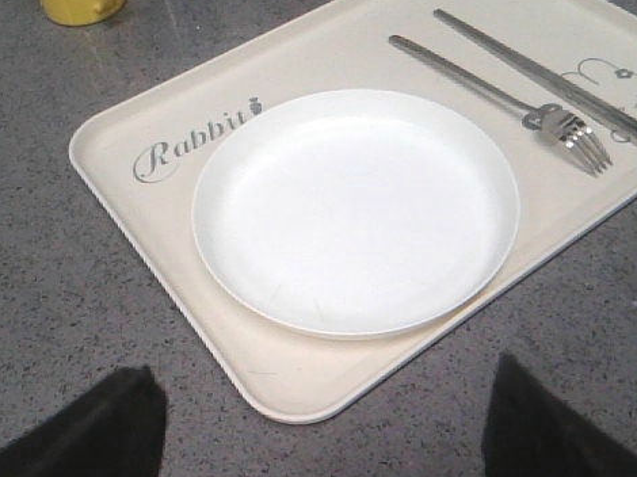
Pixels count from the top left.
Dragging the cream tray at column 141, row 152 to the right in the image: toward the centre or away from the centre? toward the centre
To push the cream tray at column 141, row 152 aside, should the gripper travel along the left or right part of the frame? left
